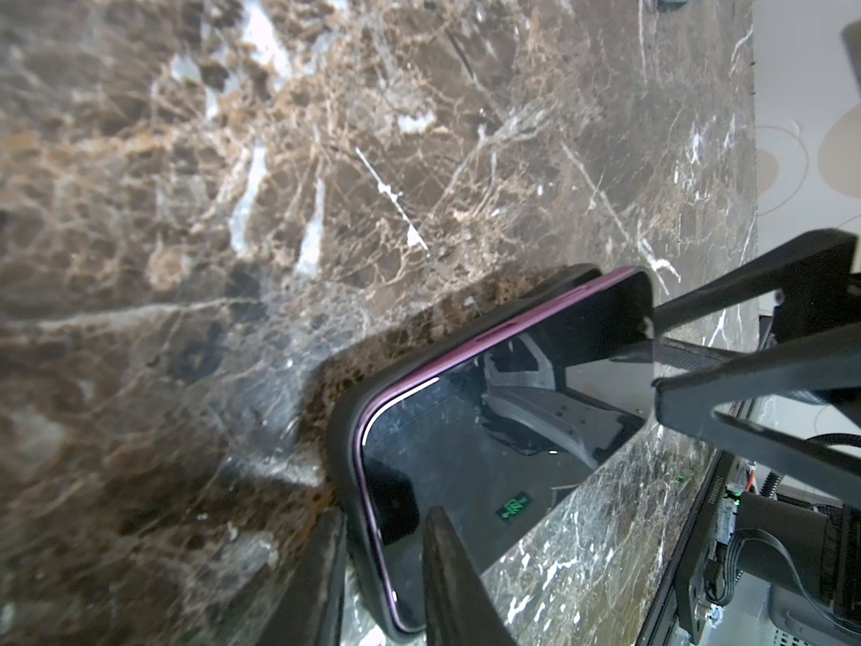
* **in-plane offset from the gripper axis to the black phone case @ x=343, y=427:** 9 mm left; 28 mm up
* **forward reach from fingertips to the black phone case:** 6 mm
